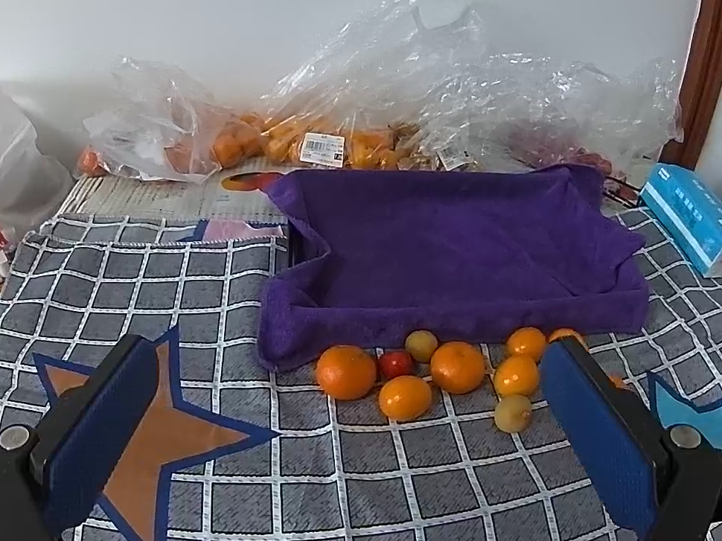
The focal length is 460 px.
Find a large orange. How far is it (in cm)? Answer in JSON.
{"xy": [344, 367], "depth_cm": 29.4}
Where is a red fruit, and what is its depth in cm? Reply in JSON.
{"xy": [394, 365], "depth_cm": 31.2}
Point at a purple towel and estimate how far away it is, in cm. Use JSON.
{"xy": [472, 257], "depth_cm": 43.2}
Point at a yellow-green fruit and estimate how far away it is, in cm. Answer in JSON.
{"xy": [513, 411], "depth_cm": 27.4}
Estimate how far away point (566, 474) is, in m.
0.243
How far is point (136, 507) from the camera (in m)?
0.212
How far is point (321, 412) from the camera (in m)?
0.292
